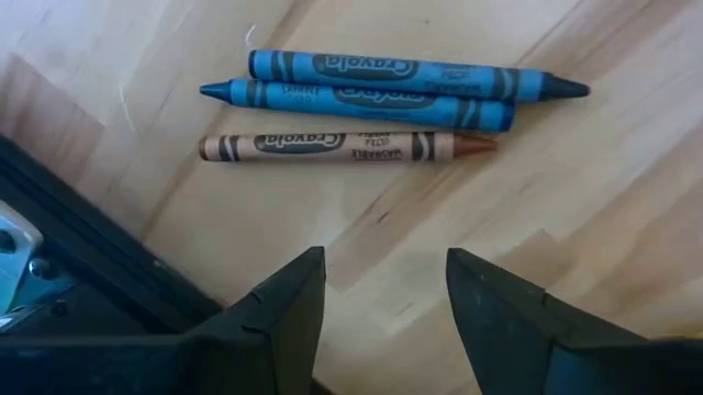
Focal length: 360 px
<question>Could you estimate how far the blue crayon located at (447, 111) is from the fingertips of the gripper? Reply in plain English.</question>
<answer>The separation between the fingertips and the blue crayon located at (447, 111) measures 48 mm.</answer>
